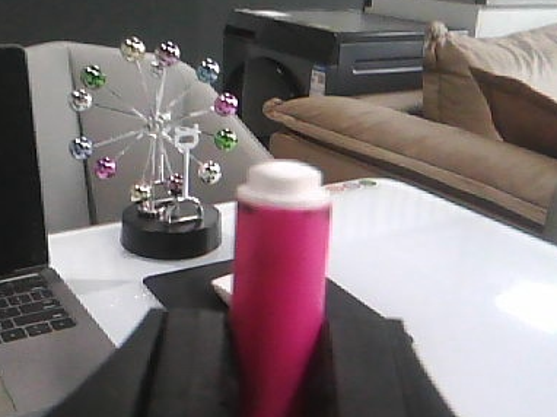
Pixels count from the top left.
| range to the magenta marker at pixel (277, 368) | 4.2 inches |
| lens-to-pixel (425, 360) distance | 22.5 inches |
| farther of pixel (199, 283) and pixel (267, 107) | pixel (267, 107) |
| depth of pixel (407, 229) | 32.6 inches |
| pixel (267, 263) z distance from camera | 4.0 inches |
